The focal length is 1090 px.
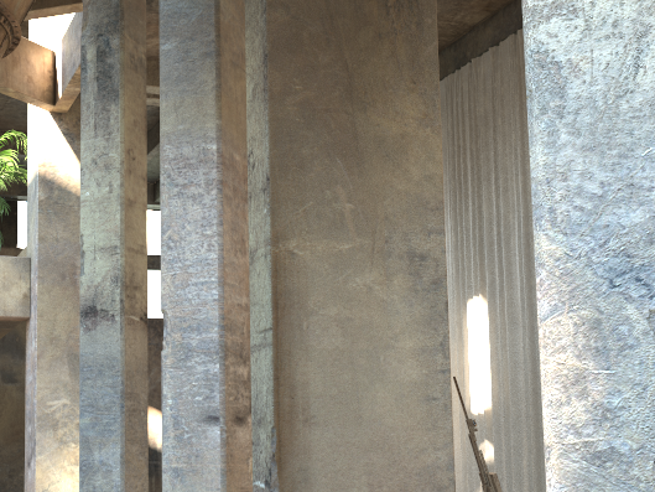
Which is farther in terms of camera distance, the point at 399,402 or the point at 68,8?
the point at 68,8

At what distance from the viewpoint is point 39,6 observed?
386 inches

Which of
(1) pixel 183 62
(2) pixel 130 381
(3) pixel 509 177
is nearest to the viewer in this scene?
(1) pixel 183 62

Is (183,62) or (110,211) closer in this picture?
(183,62)

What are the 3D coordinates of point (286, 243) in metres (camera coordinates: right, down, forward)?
(-0.23, -0.01, 5.94)

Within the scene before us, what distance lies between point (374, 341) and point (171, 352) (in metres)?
1.48

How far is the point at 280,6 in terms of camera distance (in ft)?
20.4

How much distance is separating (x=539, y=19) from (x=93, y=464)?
4735 mm

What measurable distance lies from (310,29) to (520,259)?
12.6 metres

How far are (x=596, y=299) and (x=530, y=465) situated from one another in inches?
625

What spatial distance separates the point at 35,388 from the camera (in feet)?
39.0

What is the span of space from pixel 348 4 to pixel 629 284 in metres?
4.31

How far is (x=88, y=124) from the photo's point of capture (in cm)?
691

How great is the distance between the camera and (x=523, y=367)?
18.0m

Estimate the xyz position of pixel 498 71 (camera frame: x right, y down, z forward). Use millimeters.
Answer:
(2897, -2974, 19325)

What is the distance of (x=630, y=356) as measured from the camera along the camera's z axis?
7.70 feet

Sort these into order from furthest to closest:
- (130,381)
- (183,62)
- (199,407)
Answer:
(130,381)
(183,62)
(199,407)

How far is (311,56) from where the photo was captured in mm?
6226

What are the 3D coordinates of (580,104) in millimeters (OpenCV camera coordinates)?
(549, -306, 2481)

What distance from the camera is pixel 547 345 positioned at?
241cm

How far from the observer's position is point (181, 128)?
5135mm

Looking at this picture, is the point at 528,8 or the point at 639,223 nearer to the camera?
the point at 639,223

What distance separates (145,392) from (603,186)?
4.77 metres
